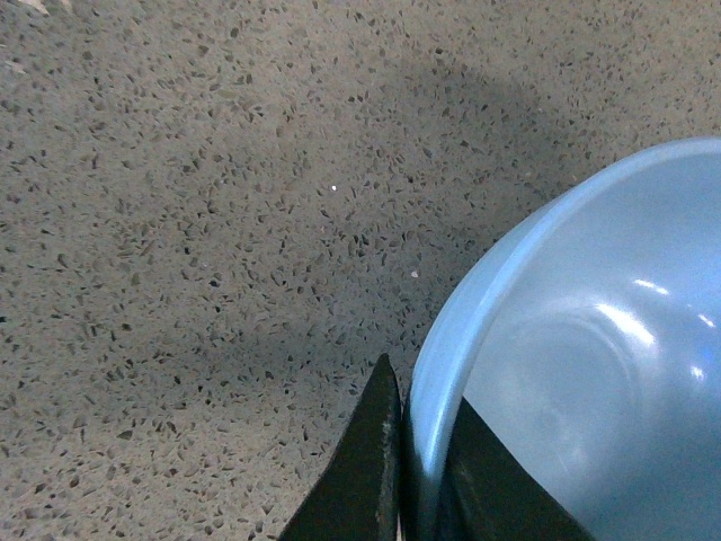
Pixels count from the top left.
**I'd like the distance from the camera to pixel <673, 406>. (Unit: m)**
0.14 m

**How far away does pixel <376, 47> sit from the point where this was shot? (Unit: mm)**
145 mm

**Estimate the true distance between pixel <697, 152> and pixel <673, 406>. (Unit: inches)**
4 in

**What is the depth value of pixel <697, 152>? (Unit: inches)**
3 in

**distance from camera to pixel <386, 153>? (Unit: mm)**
143 mm

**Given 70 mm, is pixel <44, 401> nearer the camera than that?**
No

